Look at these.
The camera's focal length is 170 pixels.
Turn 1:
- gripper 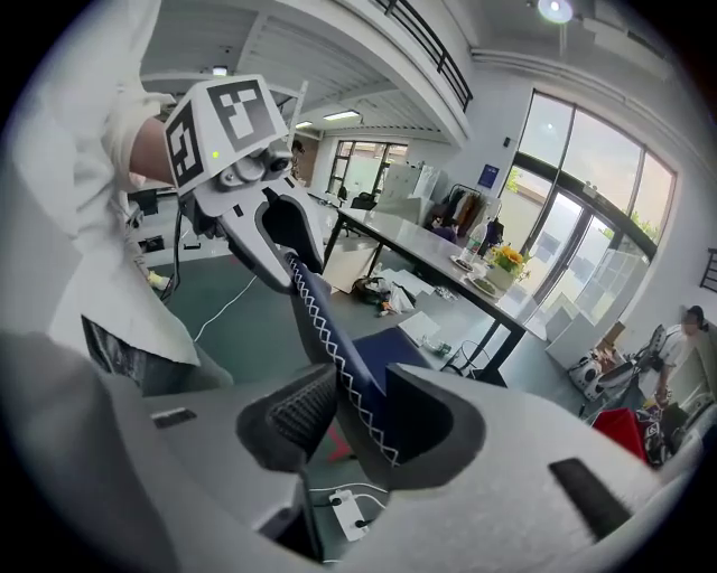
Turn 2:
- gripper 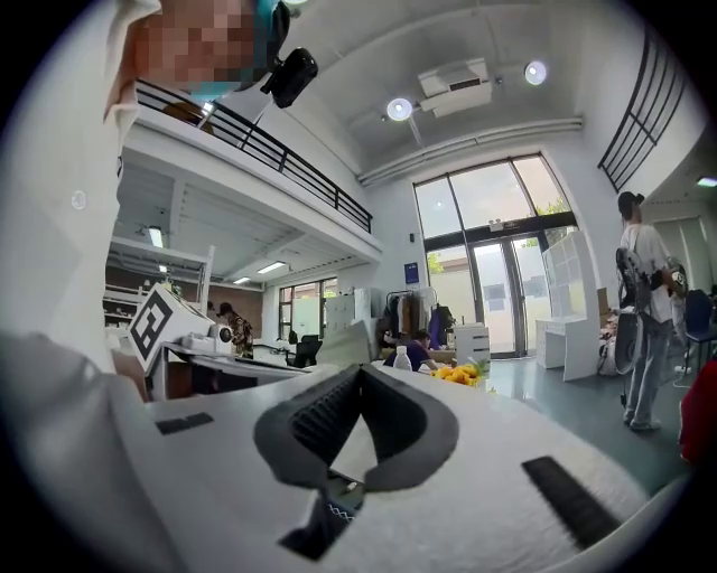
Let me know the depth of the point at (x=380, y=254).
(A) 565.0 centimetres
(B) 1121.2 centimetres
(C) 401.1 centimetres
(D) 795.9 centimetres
(C) 401.1 centimetres
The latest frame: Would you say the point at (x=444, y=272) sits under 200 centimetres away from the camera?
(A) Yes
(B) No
(B) No
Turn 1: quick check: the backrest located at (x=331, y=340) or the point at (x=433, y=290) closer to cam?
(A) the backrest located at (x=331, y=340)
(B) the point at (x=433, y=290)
(A) the backrest located at (x=331, y=340)
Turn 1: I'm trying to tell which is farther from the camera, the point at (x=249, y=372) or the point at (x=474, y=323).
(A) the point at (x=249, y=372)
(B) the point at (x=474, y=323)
(B) the point at (x=474, y=323)
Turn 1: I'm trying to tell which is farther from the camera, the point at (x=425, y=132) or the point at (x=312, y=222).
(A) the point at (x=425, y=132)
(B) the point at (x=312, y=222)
(A) the point at (x=425, y=132)
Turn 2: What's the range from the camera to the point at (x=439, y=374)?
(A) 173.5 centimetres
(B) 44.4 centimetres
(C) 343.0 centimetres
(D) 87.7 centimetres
(B) 44.4 centimetres
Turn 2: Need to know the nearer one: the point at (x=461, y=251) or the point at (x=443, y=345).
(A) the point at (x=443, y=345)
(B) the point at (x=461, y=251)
(A) the point at (x=443, y=345)
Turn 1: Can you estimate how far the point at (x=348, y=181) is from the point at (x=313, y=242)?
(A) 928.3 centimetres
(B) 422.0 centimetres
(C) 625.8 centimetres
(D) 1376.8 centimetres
(C) 625.8 centimetres
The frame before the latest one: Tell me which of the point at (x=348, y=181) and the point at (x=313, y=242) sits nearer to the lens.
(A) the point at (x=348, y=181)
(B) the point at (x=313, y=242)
(B) the point at (x=313, y=242)
